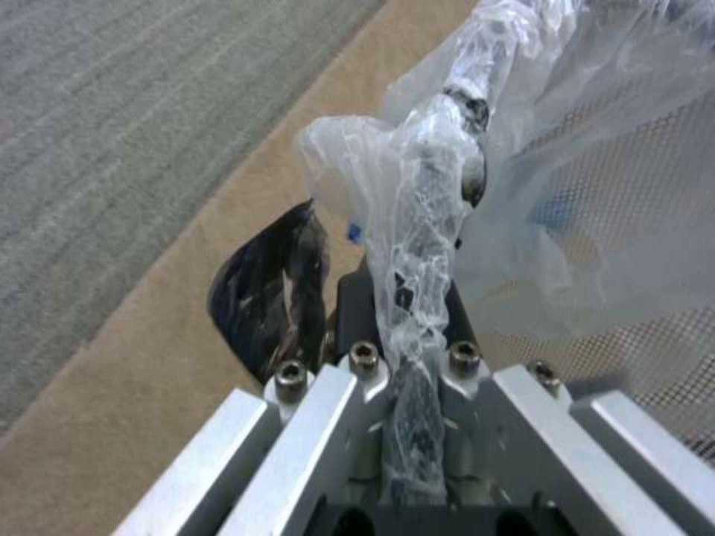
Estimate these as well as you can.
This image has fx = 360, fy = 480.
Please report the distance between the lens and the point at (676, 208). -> 18.1cm
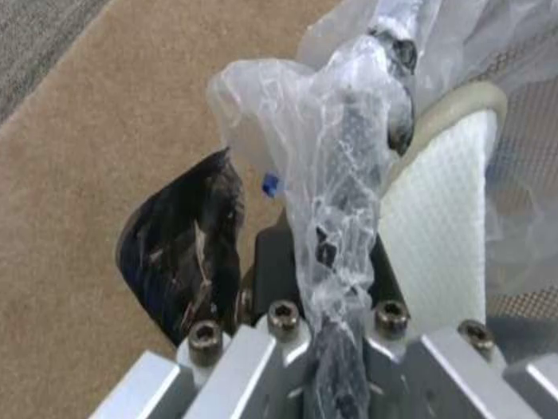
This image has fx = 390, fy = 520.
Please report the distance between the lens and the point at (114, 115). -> 45.6cm
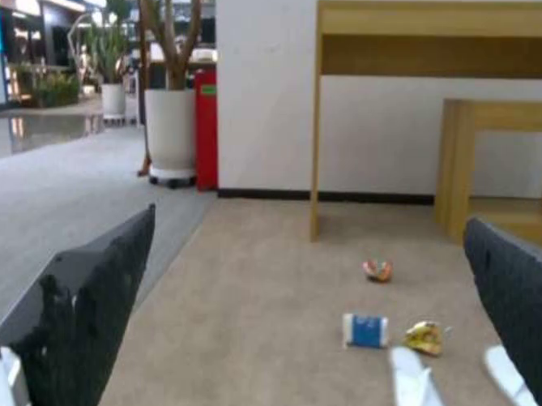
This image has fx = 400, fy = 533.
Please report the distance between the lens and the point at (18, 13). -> 646.3cm
